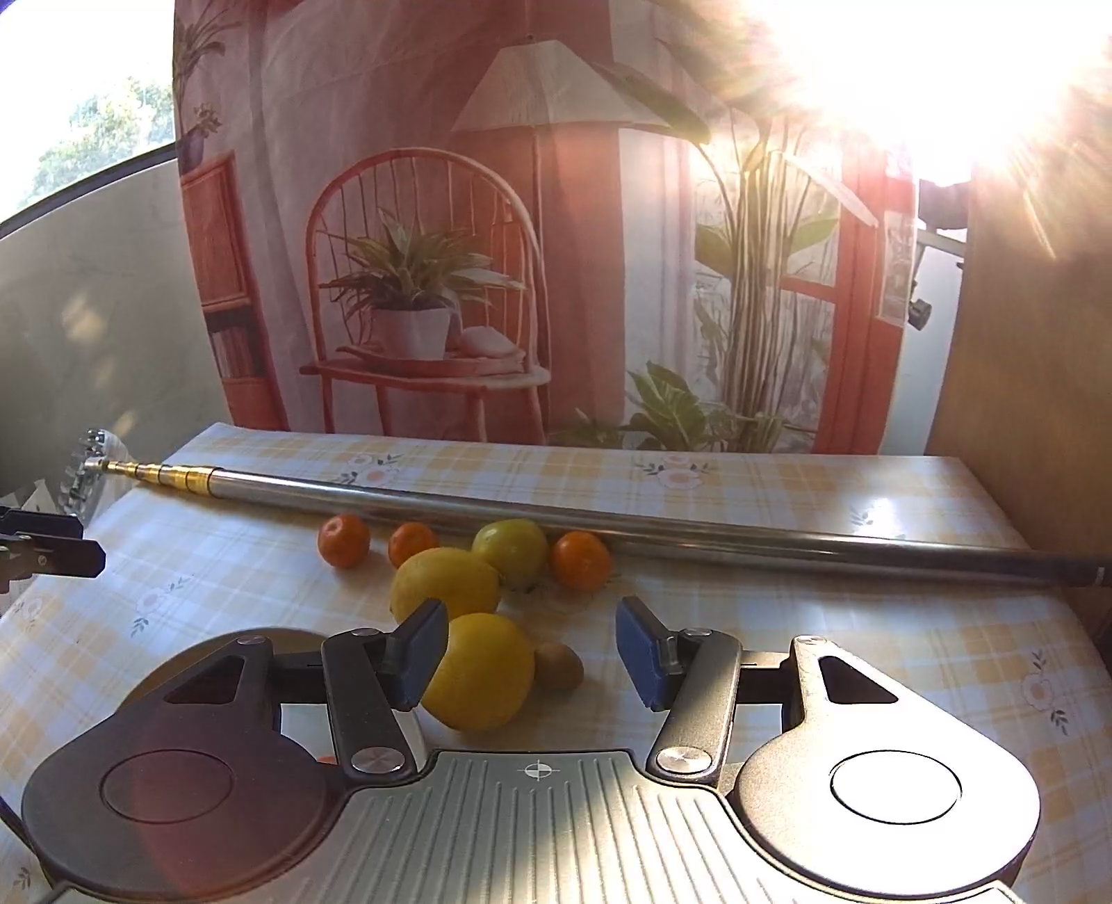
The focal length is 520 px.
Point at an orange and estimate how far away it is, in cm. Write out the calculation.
Position in the image: (577, 560)
Edge pixels: (551, 553), (611, 568)
Span in the image = √((611 − 551)² + (568 − 553)²) = 62 px
Physical span ≈ 3.7 cm
Distance = focal length × physical span ÷ span in the image = 520 × 3.7 ÷ 62 = 31.0 cm
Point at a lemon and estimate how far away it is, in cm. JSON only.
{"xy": [480, 685], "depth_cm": 21.6}
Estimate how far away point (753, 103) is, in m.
0.450
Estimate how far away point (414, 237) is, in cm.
68.1
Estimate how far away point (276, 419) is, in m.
0.945
